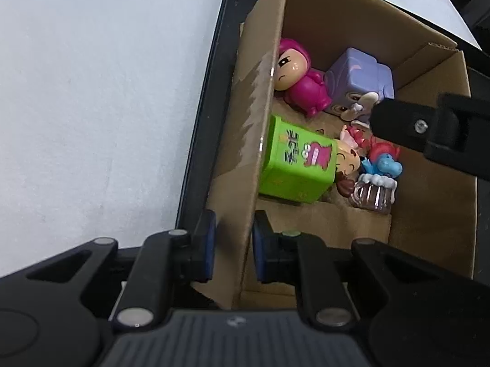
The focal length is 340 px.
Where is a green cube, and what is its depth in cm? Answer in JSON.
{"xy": [297, 171], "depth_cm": 18.7}
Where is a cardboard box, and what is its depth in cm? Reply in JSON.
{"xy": [305, 5], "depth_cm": 20.1}
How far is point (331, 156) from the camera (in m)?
0.197
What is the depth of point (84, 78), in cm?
22.8
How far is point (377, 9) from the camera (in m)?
0.193
